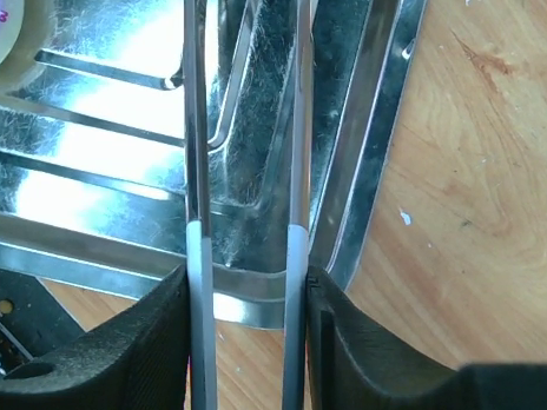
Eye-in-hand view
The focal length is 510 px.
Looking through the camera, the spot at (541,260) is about 21.5 cm away.
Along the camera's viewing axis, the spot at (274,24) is 20.5 cm out.
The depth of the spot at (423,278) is 21.6 cm.
